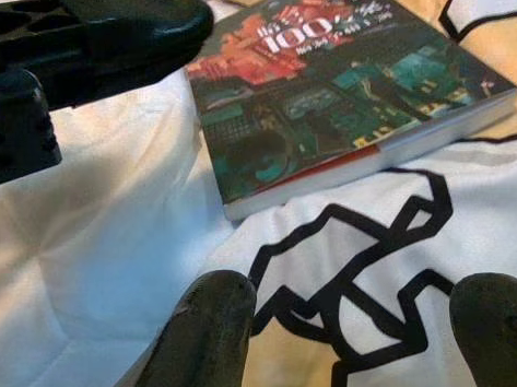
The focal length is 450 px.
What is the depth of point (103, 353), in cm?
18.4
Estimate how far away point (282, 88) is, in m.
0.242
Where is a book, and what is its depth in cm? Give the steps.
Pixel: (321, 91)
Opposite edges: (201, 126), (450, 40)
Size in pixels = √((450 - 201)² + (126 - 40)²) = 263 px
Physical size ≈ 13.8 cm
Depth = focal length × physical size / size in pixels = 450 × 13.8 / 263 = 23.6 cm
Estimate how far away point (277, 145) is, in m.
0.209
